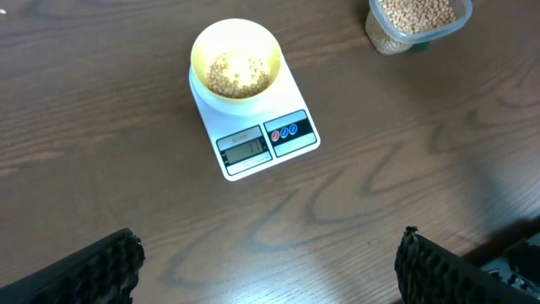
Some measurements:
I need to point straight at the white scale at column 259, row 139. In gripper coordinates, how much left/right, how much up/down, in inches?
To line the gripper up with the white scale at column 259, row 139 in its own frame, it should move 0.7 in to the left and 3.4 in down.
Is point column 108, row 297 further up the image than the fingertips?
No.
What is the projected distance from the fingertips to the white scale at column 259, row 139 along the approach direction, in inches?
Approximately 11.6 in.
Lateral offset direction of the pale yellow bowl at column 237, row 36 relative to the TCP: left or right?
Left for the pale yellow bowl at column 237, row 36.
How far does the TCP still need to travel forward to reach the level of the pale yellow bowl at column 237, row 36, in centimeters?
Close to 34.3 cm.
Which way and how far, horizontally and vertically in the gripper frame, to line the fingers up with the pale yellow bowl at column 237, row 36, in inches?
Aligning the claw with the pale yellow bowl at column 237, row 36 in the tool frame takes 1.9 in to the left and 1.9 in up.
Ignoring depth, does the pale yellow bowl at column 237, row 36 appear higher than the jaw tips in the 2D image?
Yes.
